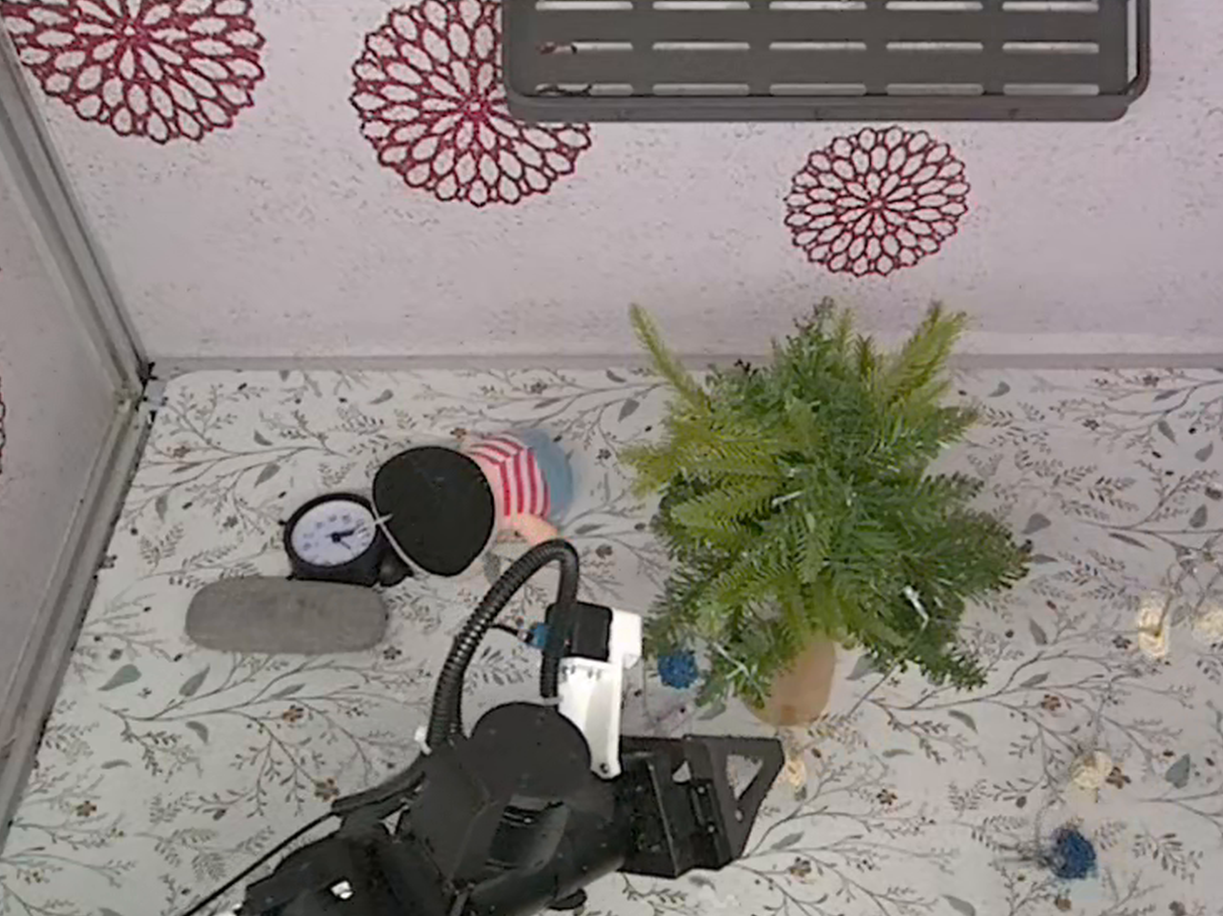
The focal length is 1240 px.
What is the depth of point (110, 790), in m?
0.95
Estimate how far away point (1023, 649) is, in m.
1.04
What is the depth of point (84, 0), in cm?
98.4
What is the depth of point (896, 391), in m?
0.79
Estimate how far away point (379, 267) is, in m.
1.20
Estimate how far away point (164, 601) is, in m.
1.06
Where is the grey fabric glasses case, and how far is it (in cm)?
(252, 614), 101.8 cm
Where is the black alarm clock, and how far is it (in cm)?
(327, 536), 107.2 cm
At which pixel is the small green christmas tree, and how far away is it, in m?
(815, 509), 0.749 m
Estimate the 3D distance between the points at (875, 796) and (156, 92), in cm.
82.3
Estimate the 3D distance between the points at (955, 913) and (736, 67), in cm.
64.3
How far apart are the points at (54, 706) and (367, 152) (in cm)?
53.2
